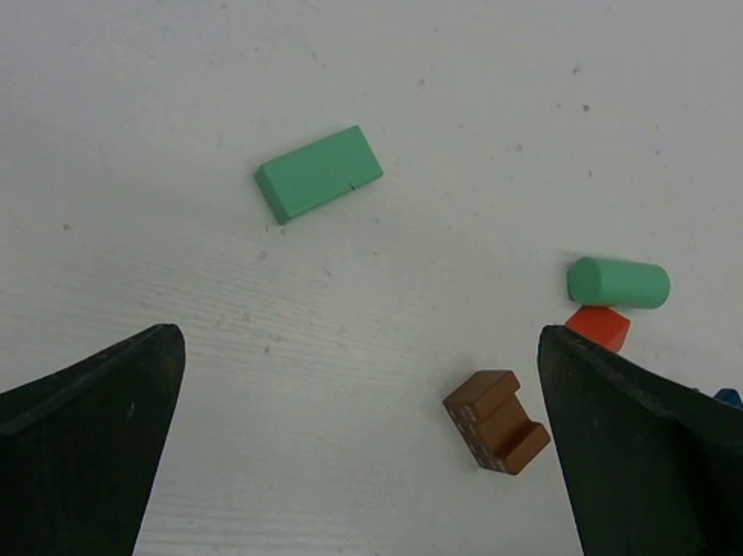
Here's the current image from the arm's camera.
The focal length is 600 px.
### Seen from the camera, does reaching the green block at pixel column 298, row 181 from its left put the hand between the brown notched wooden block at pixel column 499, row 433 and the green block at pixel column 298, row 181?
No.

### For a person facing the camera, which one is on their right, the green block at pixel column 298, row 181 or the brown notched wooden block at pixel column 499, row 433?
The green block.

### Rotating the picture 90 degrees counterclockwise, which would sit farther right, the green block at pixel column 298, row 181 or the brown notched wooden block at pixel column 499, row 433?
The brown notched wooden block.

